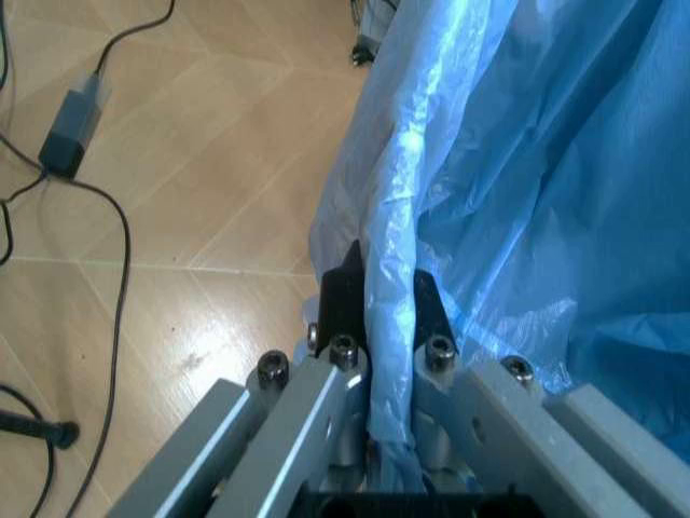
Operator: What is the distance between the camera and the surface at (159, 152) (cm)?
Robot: 72.0 centimetres
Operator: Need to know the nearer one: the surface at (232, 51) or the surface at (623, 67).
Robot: The surface at (623, 67)
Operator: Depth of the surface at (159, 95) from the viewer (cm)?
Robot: 75.1 centimetres
